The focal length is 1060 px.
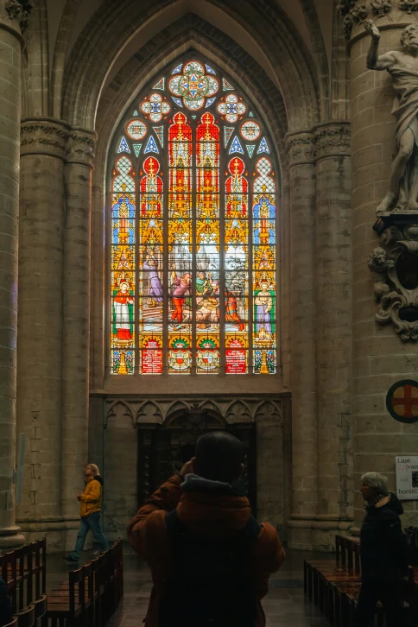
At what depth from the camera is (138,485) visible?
25.4 m

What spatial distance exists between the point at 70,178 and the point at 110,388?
5.34 m

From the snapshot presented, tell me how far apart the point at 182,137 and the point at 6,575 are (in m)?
18.0

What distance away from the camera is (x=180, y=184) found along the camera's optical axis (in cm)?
2765

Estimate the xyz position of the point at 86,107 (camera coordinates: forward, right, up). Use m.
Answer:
(24.63, -2.82, 4.76)

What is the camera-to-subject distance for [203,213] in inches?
1085

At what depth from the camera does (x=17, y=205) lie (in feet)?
50.9

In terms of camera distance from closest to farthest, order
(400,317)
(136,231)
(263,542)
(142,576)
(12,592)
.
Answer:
(263,542), (12,592), (400,317), (142,576), (136,231)

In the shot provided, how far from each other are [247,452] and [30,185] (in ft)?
27.0

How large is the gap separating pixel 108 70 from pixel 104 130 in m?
2.33

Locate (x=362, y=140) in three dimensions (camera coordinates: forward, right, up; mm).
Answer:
(15443, 2225, 2514)

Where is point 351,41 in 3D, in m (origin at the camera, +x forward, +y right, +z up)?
(16.14, 2.15, 4.13)

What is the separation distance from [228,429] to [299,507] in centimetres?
313

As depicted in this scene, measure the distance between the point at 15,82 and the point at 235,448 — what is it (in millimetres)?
12044

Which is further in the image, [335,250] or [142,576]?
[335,250]

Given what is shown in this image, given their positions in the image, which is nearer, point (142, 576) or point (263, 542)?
point (263, 542)

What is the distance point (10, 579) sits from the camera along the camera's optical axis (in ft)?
41.2

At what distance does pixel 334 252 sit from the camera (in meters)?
23.4

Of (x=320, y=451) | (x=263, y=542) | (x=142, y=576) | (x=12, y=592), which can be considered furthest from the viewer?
(x=320, y=451)

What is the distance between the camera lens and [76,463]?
23.2m

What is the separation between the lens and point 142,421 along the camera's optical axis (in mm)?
25711

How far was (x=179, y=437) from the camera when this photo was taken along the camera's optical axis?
25.8 meters

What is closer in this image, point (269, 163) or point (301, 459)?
point (301, 459)
